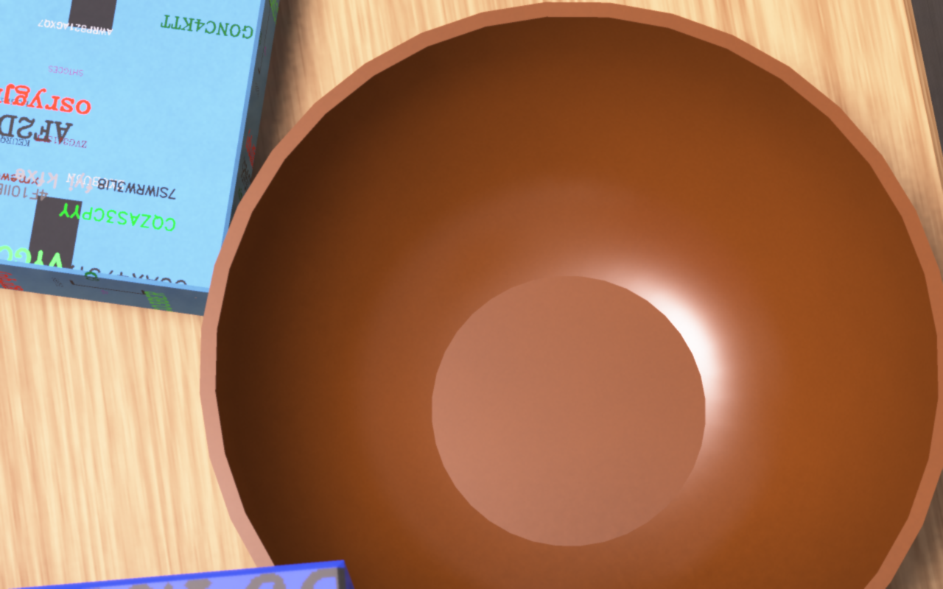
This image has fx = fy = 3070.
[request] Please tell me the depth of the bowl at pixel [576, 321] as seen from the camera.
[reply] 63.9cm
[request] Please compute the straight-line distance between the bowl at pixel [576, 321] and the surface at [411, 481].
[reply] 4.8cm
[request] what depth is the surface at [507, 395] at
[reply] 63.6cm
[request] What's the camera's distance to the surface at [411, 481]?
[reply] 63.1cm
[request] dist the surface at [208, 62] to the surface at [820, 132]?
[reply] 12.5cm
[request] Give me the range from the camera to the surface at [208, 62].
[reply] 62.5cm
